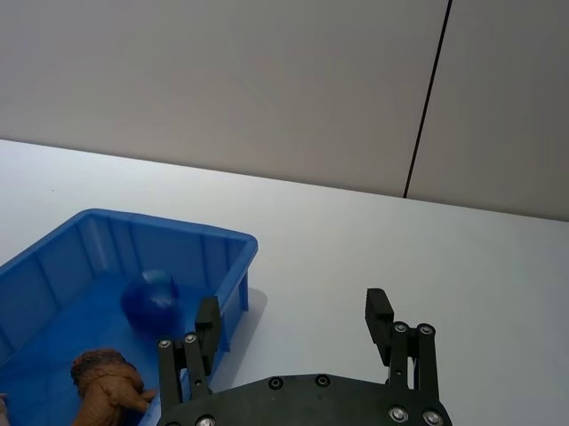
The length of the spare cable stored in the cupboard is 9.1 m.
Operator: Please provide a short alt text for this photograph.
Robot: A black robotic gripper is positioned above a white surface beside a blue bin containing small objects.
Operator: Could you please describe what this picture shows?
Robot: The picture shows the two open fingers of a black gripper in the foreground, with a blue bin holding a brown figure and a dark blue rounded object on a white surface, and a pale wall behind.
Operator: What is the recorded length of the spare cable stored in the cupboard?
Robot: The spare cable stored in the cupboard is 9.1 m long.
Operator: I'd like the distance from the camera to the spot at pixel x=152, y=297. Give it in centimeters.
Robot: About 28 cm.
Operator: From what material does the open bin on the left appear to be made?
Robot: Blue plastic
